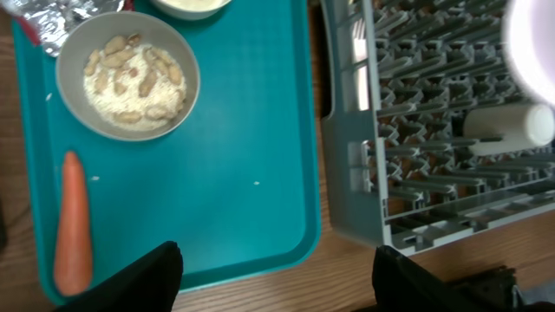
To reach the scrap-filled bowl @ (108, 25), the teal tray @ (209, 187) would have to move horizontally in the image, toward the left.
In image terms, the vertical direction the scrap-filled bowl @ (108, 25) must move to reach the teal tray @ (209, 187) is down.
